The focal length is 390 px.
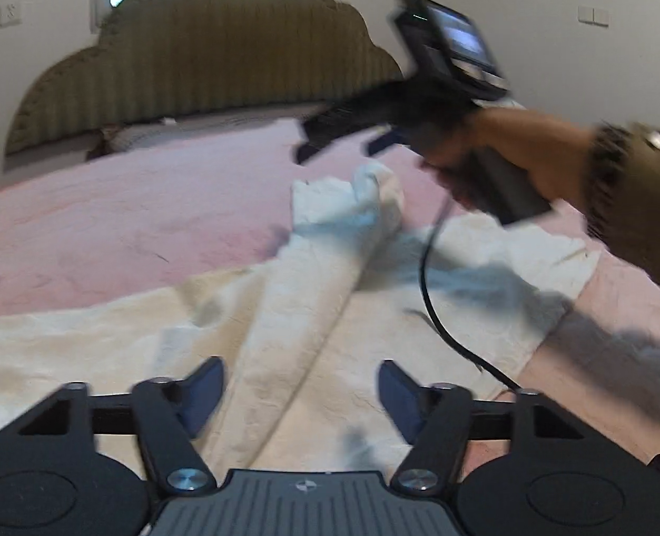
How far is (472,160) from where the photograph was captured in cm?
25.5

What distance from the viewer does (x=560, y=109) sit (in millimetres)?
1676

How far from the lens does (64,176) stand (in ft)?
1.891

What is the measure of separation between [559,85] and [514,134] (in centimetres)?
196.5

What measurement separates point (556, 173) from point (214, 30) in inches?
64.41

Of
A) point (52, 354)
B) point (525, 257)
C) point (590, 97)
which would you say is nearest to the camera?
point (52, 354)

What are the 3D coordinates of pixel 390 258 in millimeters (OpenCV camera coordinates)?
(52, -8, 333)

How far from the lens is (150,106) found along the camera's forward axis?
1365mm

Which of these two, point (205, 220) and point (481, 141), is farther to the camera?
point (205, 220)

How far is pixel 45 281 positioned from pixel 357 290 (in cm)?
27.4

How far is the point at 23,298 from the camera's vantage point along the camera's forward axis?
10.20 inches

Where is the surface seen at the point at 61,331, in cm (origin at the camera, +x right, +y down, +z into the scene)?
(-17.1, 4.0, 20.8)

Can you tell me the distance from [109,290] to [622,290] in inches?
18.75

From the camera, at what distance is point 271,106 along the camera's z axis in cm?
174.9

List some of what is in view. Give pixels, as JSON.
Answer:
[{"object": "cream pants", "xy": [298, 320]}]

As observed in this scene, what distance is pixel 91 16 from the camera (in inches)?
42.51

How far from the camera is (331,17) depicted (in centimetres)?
175.0

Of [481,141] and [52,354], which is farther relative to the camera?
[481,141]
